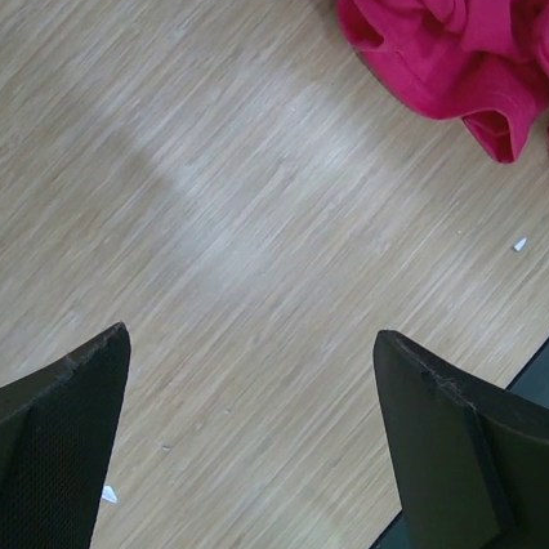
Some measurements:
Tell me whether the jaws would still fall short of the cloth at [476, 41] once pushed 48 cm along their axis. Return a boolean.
false
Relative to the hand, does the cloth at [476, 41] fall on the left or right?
right
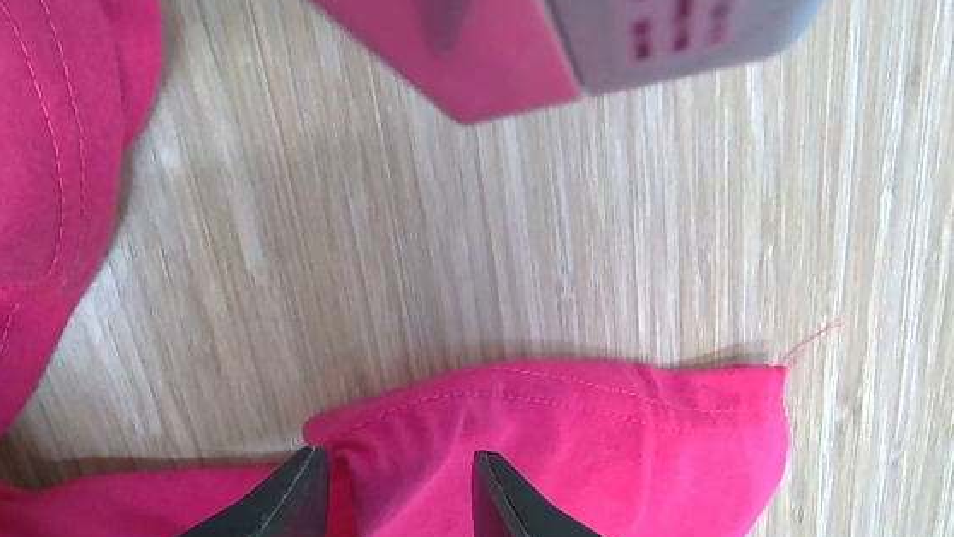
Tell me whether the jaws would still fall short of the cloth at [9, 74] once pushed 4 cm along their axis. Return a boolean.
false
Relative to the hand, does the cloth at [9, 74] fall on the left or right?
left
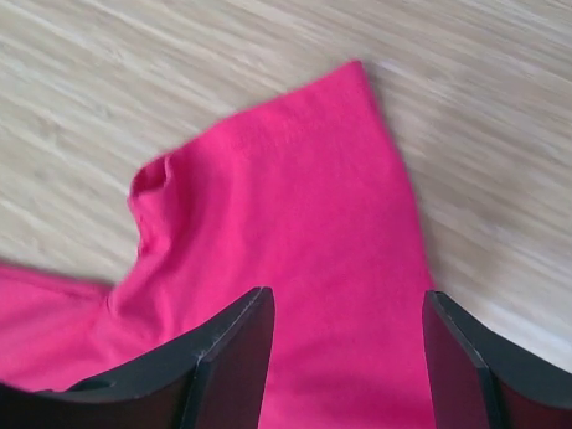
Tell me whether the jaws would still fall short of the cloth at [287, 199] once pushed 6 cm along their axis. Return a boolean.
true
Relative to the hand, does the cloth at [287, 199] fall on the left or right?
left
